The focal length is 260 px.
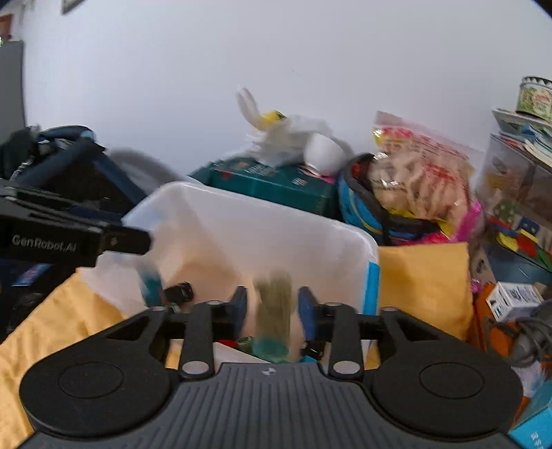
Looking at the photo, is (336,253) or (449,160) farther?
(449,160)

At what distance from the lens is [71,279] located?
31.1cm

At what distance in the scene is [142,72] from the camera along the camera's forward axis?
639mm

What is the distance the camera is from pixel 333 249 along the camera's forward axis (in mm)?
279

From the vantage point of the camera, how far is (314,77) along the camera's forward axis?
0.507 metres

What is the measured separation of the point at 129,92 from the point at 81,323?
80.2 centimetres

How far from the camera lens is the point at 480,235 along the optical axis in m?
0.434

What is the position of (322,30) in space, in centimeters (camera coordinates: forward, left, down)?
(43.4, -10.9, -45.4)

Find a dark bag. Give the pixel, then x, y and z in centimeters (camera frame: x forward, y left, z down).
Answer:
(62, 162), at (40.2, 45.8, -15.4)

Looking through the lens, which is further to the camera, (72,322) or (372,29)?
(372,29)

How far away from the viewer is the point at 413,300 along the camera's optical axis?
32.0 cm

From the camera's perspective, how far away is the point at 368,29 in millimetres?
395

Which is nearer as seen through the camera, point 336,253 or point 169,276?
point 336,253

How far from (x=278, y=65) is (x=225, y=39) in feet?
0.557

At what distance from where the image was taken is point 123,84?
2.259 feet

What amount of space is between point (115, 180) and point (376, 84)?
697mm

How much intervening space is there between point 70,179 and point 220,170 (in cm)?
35.7

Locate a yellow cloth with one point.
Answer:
(424, 276)

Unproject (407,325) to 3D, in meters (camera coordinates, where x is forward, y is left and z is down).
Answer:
(0.077, -0.046, 0.032)

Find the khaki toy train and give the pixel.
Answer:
(274,311)

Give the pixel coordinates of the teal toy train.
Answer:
[152, 283]
